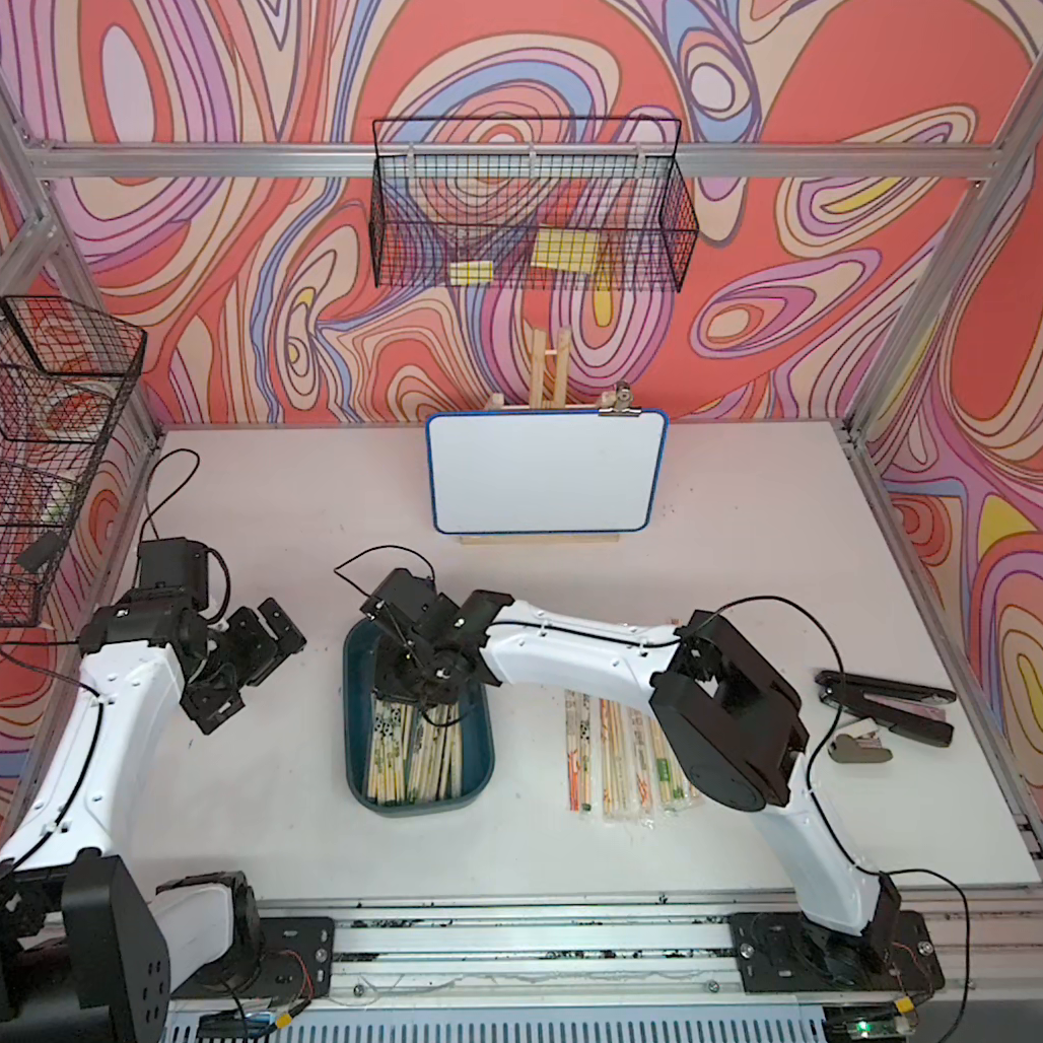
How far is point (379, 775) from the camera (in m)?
0.855
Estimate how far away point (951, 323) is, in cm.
103.8
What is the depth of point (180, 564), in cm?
66.4
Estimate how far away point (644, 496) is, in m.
0.993
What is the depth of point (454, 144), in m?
0.915
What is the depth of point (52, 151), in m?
0.886
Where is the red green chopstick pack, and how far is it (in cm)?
(615, 726), 90.2 cm
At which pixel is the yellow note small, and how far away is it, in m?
(461, 274), 0.844 m
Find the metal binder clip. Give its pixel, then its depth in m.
(616, 403), 0.883 m
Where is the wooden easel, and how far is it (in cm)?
(538, 404), 91.6 cm
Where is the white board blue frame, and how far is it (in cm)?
(522, 472), 96.4 cm
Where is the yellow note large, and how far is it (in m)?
(557, 249), 0.913 m
